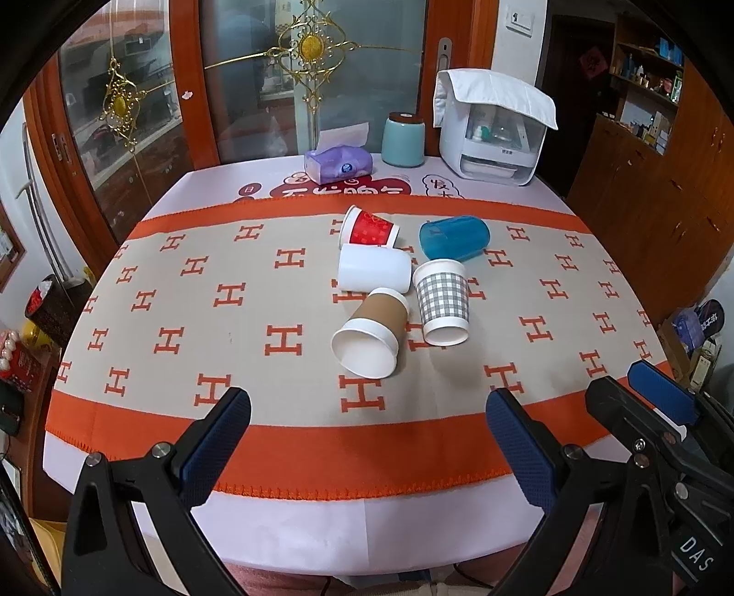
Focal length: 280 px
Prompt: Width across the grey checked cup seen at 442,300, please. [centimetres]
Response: The grey checked cup seen at 442,300: about 6.0 centimetres.

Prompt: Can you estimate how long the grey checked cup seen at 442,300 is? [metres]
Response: Around 0.106 metres, longest side.

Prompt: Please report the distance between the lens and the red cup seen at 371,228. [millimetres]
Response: Its depth is about 391 millimetres.

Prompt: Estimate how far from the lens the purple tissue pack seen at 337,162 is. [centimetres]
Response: Its depth is about 56.4 centimetres.

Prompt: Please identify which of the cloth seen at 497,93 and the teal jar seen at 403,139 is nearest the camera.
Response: That would be the cloth.

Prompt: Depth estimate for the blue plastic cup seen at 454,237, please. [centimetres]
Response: It's about 39.1 centimetres away.

